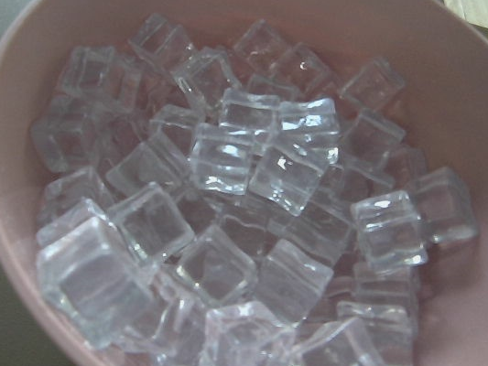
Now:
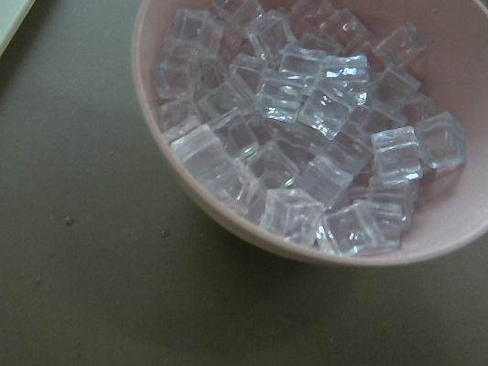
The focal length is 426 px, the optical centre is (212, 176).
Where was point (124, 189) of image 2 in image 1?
hidden
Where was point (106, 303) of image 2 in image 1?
hidden
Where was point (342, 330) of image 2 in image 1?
hidden
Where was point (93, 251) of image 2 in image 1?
hidden
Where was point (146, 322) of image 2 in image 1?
hidden
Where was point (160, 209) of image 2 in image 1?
hidden
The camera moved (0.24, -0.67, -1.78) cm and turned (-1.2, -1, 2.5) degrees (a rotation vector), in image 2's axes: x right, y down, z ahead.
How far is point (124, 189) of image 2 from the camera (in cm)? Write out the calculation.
Same point in image 1: hidden, so can't triangulate
Depth by eye ≈ 24.5 cm
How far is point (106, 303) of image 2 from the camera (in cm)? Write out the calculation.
Same point in image 1: hidden, so can't triangulate
Depth by eye ≈ 21.3 cm
